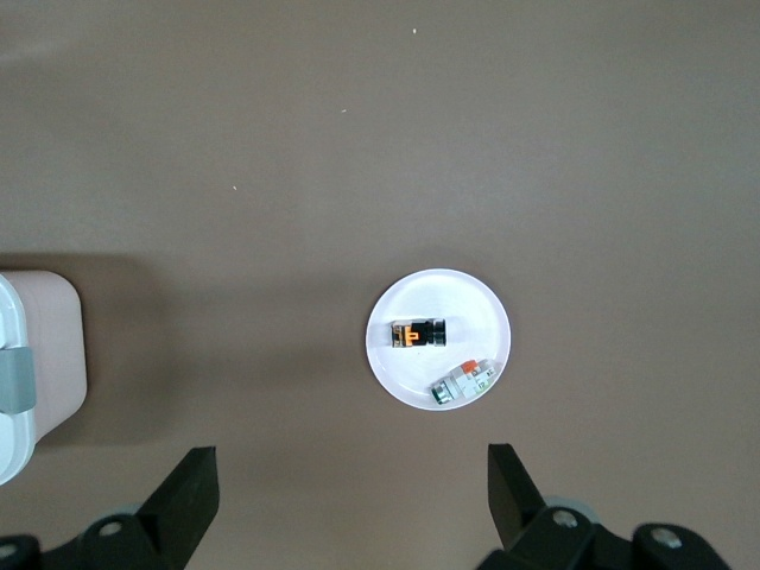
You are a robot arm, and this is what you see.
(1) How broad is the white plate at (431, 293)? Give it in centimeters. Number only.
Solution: 18.4
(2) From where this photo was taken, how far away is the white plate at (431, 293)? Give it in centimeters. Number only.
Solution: 58.9
